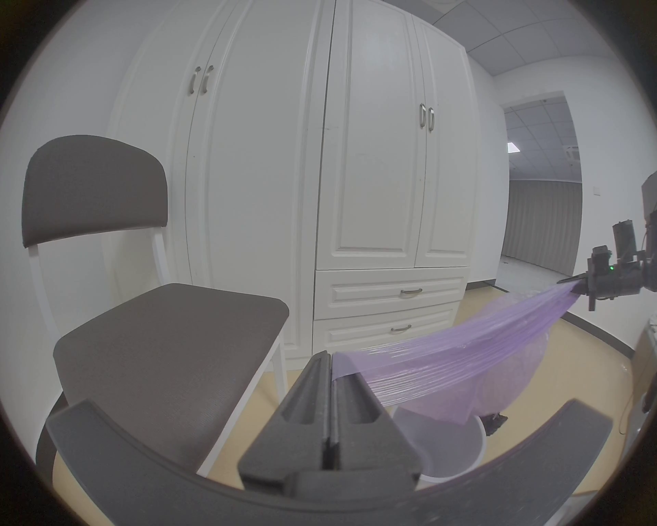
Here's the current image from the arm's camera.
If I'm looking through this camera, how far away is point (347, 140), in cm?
47.7
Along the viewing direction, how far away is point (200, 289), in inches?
14.3
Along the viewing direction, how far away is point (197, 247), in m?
0.453
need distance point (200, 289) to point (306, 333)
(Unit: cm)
39.2
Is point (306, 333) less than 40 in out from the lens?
Yes.
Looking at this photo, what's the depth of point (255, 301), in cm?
34.6
